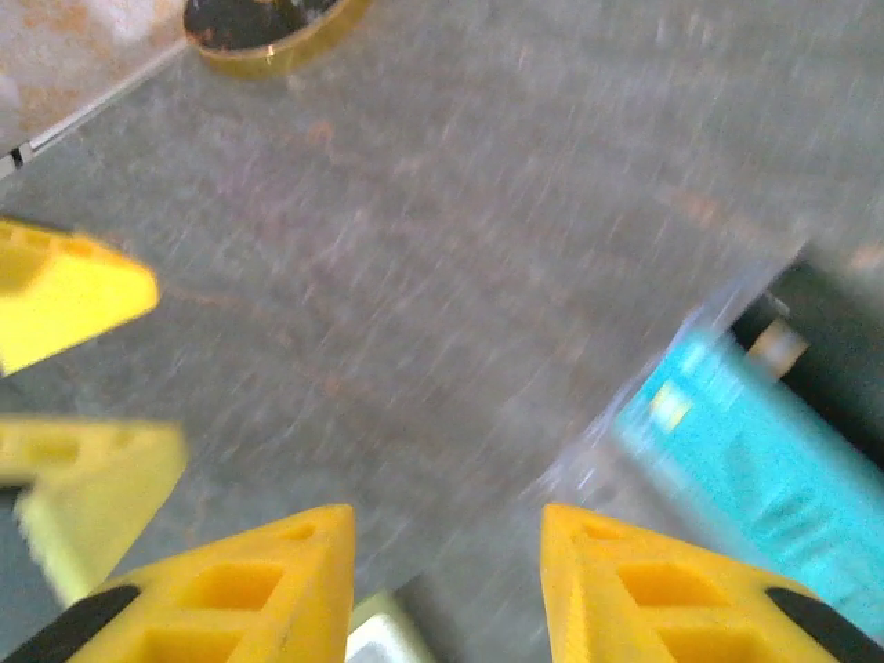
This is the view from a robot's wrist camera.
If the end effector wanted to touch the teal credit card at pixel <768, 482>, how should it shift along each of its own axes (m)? The gripper should go 0.090 meters to the right, 0.032 meters down and 0.047 meters forward.
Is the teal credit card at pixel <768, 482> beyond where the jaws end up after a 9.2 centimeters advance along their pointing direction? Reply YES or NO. NO
